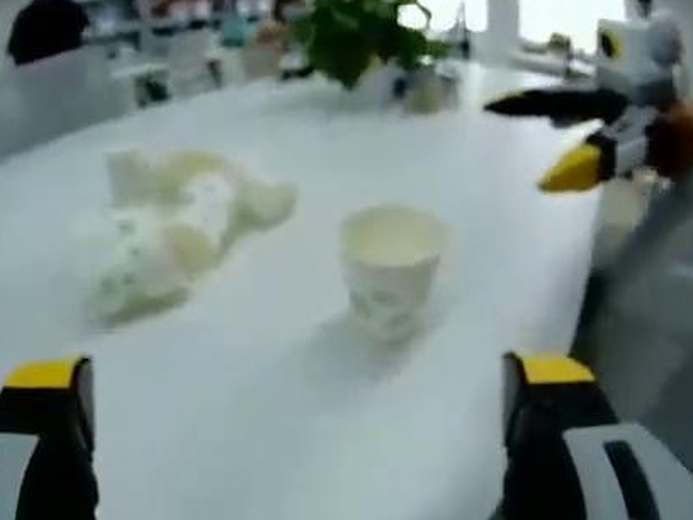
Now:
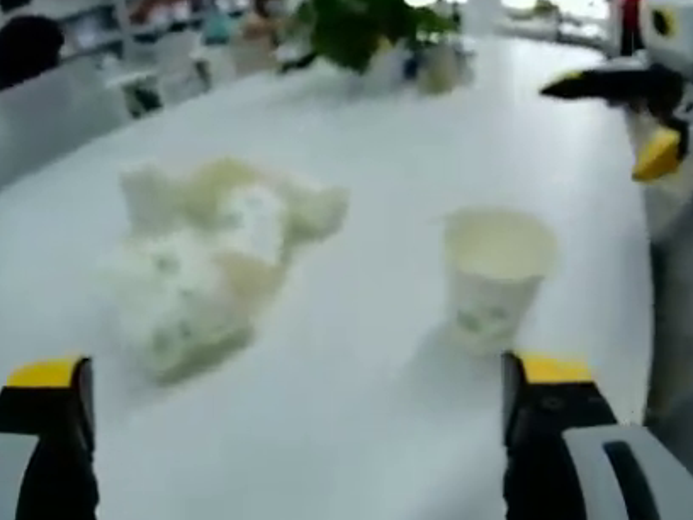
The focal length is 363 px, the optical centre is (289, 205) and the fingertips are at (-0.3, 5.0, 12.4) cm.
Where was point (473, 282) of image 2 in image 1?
[368, 269]
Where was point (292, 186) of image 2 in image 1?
[247, 177]
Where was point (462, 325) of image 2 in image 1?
[359, 310]
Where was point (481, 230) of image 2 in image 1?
[380, 222]
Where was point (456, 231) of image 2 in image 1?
[355, 222]
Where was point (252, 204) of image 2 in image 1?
[207, 189]
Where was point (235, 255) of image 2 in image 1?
[184, 228]
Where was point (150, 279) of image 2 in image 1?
[111, 240]
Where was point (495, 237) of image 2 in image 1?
[392, 228]
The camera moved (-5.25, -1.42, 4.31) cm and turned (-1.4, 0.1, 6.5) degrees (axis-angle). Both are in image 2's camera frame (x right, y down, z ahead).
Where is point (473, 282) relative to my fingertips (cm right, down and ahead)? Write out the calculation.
Same point in image 1: (368, 269)
Lens distortion: too large to triangulate
Estimated depth ≈ 16.6 cm
Right of the camera ≈ 9.4 cm
Down from the camera ≈ 4.0 cm
Offset = (right, down, depth) − fingertips = (9.4, 4.0, 16.6) − (-0.3, 5.0, 12.4) = (9.7, -1.0, 4.2) cm
If I closed now, would that point be between the fingertips? no
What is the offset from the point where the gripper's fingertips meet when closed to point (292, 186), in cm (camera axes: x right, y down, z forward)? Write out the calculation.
Same point in image 1: (247, 177)
Lens distortion: small
Corrected for the turn = (247, 177) rotated by (1.4, -0.1, -6.5) degrees = (243, 173)
Disparity in x = 243 − 292 = -49 px
Pixels from centre = 243 − 289 = -46 px
Depth = (focal length × move right − pixels from centre × move ahead) / disparity = (363 × (-5.25) − (-46) × 4.31) / (-49) = (-1905.75 − (-198.26)) / (-49) = -1707.49 / (-49) = 34.8 cm
Right of the camera = (x − centre x) × depth / focal length = (292 − 289) × 34.8 / 363 = 0.3 cm
Down from the camera = (y − centre y) × depth / focal length = (186 − 205) × 34.8 / 363 = -1.8 cm
Offset = (right, down, depth) − fingertips = (0.3, -1.8, 34.8) − (-0.3, 5.0, 12.4) = (0.6, -6.8, 22.4) cm
If I closed now, would that point be between the fingertips? no
